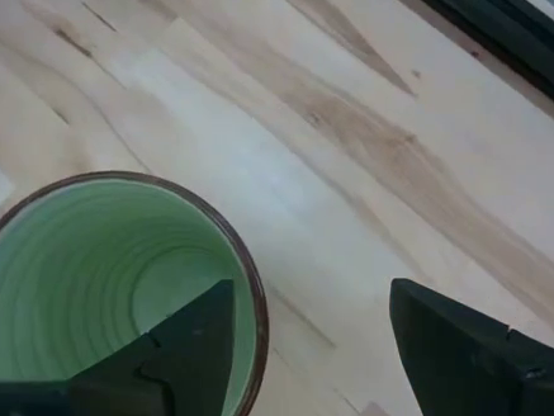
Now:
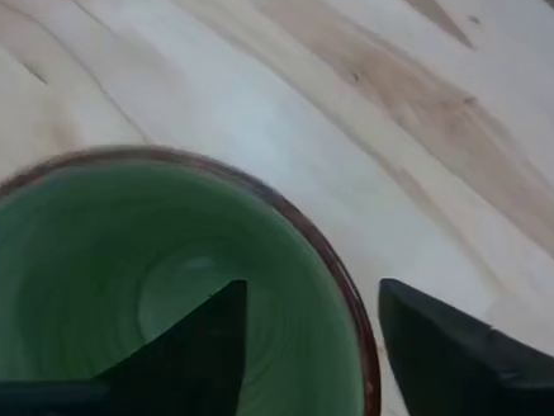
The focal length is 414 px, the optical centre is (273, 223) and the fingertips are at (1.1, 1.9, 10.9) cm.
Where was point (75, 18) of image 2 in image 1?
[95, 75]
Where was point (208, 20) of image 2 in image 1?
[200, 77]
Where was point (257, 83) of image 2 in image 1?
[238, 126]
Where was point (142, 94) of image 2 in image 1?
[146, 135]
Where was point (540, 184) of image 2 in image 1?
[472, 207]
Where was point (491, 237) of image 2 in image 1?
[429, 251]
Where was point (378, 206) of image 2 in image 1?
[334, 225]
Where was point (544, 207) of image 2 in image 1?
[475, 226]
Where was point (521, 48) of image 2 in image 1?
[455, 96]
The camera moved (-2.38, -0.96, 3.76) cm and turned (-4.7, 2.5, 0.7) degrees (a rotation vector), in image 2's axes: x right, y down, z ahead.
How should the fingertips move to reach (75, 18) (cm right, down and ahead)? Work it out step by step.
Match in image 1: (95, 75)
Lens distortion: small, but there's too little parallax to triangulate reliably
Depth ~ 18.2 cm
Right of the camera = (x - centre x) * depth / focal length = (75 - 273) * 18.2 / 414 = -8.7 cm
Down from the camera = (y - centre y) * depth / focal length = (18 - 223) * 18.2 / 414 = -9.0 cm
Offset = (right, down, depth) - fingertips = (-8.7, -9.0, 18.2) - (1.1, 1.9, 10.9) = (-9.8, -10.9, 7.3) cm
Between the fingers? no
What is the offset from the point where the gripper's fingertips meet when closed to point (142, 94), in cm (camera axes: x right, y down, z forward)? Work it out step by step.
Match in image 1: (146, 135)
Lens distortion: small, but there's too little parallax to triangulate reliably
Depth ~ 18.1 cm
Right of the camera = (x - centre x) * depth / focal length = (142 - 273) * 18.1 / 414 = -5.7 cm
Down from the camera = (y - centre y) * depth / focal length = (94 - 223) * 18.1 / 414 = -5.6 cm
Offset = (right, down, depth) - fingertips = (-5.7, -5.6, 18.1) - (1.1, 1.9, 10.9) = (-6.8, -7.5, 7.2) cm
Between the fingers? no
